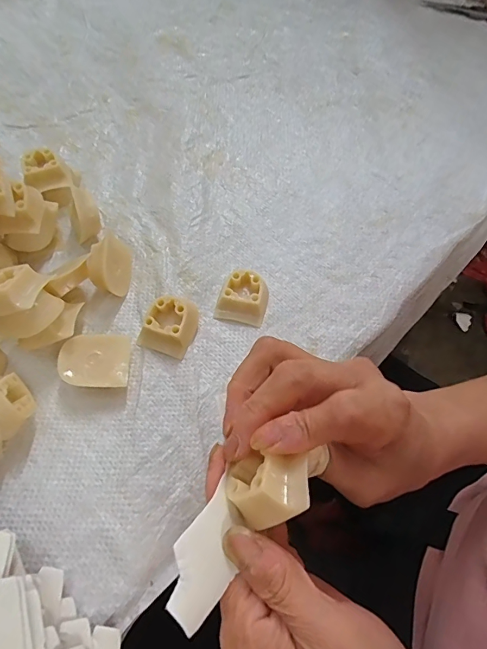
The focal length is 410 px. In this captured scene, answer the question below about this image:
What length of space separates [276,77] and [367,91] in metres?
0.105

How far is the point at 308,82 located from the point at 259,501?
0.471m

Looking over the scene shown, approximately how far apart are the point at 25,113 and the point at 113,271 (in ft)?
0.783

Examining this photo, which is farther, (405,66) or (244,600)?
(405,66)

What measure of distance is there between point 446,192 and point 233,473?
35.3 cm

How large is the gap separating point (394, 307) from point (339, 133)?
0.210 metres

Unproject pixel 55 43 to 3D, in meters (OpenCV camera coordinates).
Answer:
(-0.219, -0.327, 0.475)

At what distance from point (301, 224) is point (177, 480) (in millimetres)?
240

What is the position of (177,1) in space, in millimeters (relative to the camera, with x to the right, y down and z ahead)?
(-88, -429, 543)

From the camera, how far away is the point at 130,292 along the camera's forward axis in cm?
32.9

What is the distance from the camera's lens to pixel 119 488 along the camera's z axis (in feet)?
0.847

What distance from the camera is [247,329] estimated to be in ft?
1.045

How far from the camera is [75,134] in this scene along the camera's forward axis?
40.9 centimetres

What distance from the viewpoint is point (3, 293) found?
25.8 centimetres

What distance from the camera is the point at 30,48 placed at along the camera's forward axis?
467 mm

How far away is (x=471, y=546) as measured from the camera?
263mm

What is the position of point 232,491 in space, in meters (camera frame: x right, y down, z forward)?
(-0.005, 0.072, 0.177)

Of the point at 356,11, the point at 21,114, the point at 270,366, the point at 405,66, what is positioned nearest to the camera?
the point at 270,366

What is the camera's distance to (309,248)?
361 mm

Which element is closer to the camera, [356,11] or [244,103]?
[244,103]

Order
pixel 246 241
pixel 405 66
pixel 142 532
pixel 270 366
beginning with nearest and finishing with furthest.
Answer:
pixel 270 366 → pixel 142 532 → pixel 246 241 → pixel 405 66

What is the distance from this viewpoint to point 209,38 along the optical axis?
0.502 meters

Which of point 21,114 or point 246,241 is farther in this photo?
point 21,114
